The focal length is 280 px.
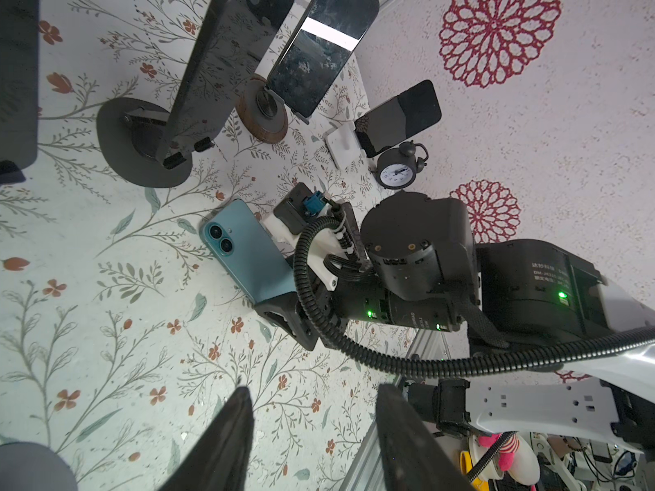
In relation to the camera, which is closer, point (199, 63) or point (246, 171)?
point (199, 63)

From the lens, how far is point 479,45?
1.937ft

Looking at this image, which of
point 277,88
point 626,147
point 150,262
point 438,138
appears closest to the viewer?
point 150,262

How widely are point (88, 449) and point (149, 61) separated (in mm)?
330

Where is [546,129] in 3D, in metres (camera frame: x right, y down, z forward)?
(0.449, -0.223, 0.578)

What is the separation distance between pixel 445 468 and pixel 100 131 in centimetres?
31.6

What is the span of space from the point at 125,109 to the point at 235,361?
26.1cm

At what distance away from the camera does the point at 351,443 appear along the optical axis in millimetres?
432

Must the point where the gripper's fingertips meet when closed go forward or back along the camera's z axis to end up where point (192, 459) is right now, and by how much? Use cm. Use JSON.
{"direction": "back", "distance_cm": 3.2}

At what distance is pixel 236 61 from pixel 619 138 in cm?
69.9

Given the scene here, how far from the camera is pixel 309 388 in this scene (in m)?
0.381

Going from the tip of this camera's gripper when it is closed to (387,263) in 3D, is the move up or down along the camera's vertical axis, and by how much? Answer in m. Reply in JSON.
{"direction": "up", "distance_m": 0.039}

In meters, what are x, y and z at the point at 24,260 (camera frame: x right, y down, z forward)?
(-0.215, 0.010, 0.187)

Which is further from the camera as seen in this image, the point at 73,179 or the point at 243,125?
the point at 243,125

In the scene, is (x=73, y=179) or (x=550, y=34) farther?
(x=550, y=34)

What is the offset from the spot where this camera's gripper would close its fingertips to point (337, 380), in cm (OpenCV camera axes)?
(1.8, 14.7, 33.5)

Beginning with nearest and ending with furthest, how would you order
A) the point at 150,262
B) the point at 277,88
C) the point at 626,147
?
the point at 150,262, the point at 277,88, the point at 626,147

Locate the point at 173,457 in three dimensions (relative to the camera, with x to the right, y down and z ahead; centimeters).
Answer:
(-13.7, 17.7, 24.1)

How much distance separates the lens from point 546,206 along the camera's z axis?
61.8 centimetres

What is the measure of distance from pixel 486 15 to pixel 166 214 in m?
0.704

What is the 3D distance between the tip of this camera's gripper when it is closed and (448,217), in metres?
0.135

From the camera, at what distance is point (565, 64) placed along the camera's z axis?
20.97 inches

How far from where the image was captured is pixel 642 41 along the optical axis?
0.477 metres

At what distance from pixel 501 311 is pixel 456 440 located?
2.517 feet

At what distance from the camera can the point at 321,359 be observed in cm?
40.8

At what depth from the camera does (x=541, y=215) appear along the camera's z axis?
62.9cm

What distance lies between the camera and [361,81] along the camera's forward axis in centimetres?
67.4
